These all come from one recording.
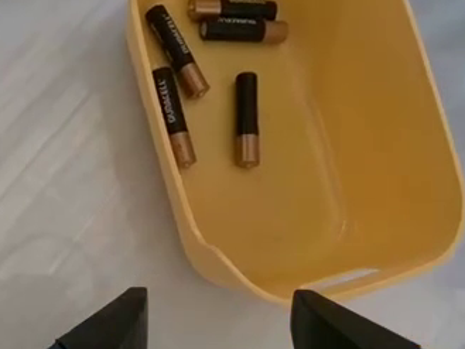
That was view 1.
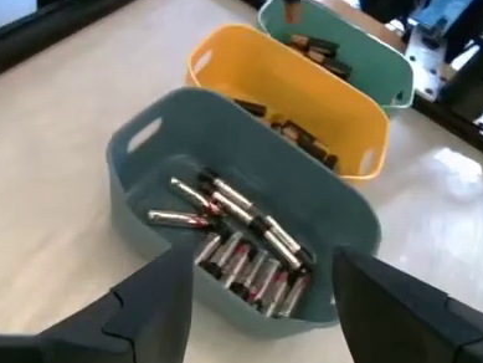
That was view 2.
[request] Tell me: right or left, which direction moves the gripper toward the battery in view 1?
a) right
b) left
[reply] b
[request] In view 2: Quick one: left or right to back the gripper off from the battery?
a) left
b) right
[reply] b
